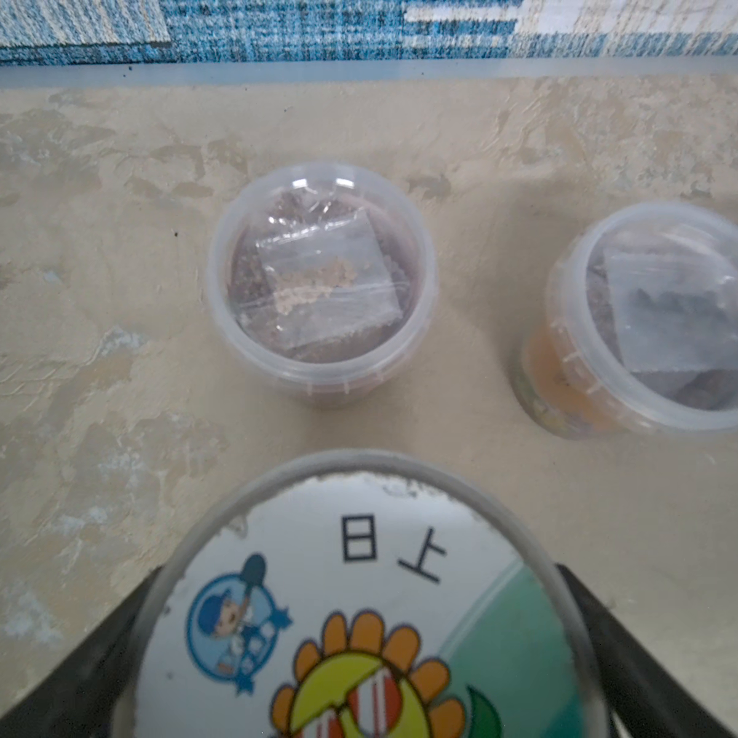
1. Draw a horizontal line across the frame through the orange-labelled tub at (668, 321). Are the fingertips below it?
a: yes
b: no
a
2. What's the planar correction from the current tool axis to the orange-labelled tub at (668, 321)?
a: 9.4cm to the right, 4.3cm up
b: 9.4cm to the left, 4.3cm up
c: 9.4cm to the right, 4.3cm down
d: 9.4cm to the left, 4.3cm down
a
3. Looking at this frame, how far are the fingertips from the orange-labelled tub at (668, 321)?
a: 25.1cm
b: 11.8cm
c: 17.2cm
b
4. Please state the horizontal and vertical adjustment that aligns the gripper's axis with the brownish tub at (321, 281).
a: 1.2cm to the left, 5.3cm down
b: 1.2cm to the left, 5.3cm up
b
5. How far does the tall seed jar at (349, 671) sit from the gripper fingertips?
2.6cm.
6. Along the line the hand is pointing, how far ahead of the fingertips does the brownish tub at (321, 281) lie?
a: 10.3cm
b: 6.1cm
b
